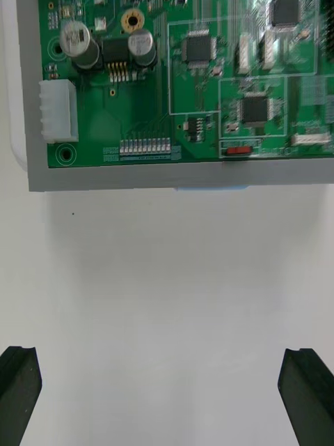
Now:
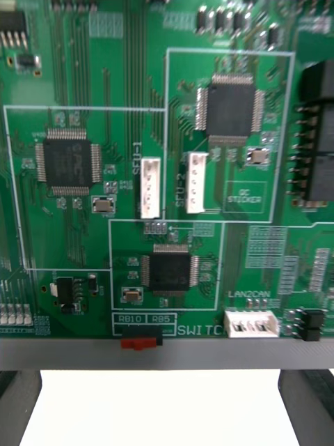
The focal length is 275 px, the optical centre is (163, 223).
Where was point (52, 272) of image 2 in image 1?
[185, 115]
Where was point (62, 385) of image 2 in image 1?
[133, 350]
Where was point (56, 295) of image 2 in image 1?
[187, 128]
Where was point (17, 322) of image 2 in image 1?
[162, 149]
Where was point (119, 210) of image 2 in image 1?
[225, 74]
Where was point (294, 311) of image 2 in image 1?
out of view
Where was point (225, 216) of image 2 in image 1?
[287, 72]
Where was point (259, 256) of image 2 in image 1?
[310, 96]
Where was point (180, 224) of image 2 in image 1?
[260, 79]
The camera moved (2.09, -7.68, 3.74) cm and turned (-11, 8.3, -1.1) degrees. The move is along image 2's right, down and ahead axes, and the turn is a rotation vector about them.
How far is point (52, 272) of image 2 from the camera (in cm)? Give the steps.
Same point in image 1: (185, 115)
Lens distortion: small
Corrected for the turn = (185, 115) rotated by (11, -8.3, 1.1) degrees = (148, 49)
Parallax in y = 49 − 272 = -223 px
Pixels from centre = 49 − 223 = -174 px
Depth = (focal length × move down − pixels from centre × move ahead) ÷ parallax = (275 × (-7.68) − (-174) × 3.74) ÷ (-223) = (-2112 − (-650.76)) ÷ (-223) = -1461.24 ÷ (-223) = 6.6 cm
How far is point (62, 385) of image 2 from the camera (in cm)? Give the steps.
Same point in image 1: (133, 350)
Lens distortion: small
Corrected for the turn = (133, 350) rotated by (11, -8.3, 1.1) degrees = (93, 292)
Parallax in y = 292 − 385 = -93 px
Pixels from centre = 292 − 223 = 69 px
Depth = (focal length × move down − pixels from centre × move ahead) ÷ parallax = (275 × (-7.68) − 69 × 3.74) ÷ (-93) = (-2112 − 258.06) ÷ (-93) = -2370.06 ÷ (-93) = 25.5 cm
